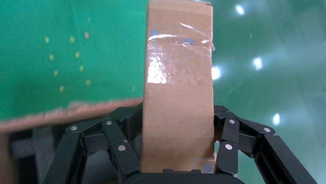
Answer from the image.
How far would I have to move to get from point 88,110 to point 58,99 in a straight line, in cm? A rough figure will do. About 18 centimetres
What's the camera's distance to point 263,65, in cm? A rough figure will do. About 79 centimetres
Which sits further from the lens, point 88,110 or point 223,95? Point 223,95
